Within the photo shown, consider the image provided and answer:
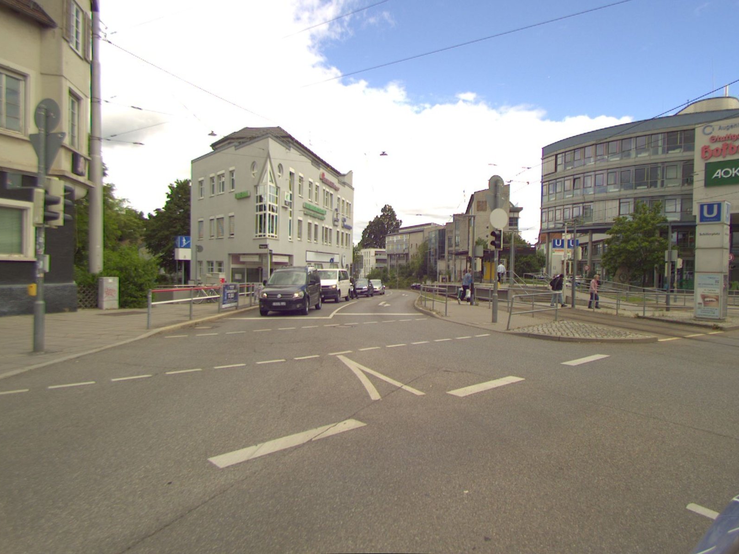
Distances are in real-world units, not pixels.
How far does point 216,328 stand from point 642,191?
2032 inches

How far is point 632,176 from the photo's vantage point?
5081 centimetres

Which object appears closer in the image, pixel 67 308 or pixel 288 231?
pixel 67 308

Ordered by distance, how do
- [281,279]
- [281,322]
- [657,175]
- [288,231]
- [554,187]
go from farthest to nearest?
1. [554,187]
2. [657,175]
3. [288,231]
4. [281,279]
5. [281,322]

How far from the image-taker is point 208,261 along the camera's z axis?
3745 cm

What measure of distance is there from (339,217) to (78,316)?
33.1 metres

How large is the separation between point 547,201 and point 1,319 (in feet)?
195

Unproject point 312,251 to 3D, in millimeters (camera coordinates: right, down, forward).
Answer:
(-4742, -2078, 38588)

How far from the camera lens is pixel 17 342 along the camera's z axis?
367 inches

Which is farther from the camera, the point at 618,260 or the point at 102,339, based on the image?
the point at 618,260

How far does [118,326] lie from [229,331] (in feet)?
10.9

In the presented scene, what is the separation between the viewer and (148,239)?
153ft

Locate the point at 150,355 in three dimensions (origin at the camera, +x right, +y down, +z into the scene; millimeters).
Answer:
(-3784, 1305, 8030)

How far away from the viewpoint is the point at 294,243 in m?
34.5

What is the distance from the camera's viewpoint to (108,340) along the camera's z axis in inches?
378

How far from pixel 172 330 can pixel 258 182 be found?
814 inches

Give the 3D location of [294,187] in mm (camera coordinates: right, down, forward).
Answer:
(-5593, -6431, 34317)

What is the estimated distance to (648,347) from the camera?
352 inches

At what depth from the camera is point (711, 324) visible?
44.2 feet

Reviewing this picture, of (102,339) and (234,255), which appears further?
(234,255)

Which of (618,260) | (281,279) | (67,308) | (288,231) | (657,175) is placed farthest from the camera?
(657,175)

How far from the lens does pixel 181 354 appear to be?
821 centimetres

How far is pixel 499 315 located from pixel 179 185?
144ft
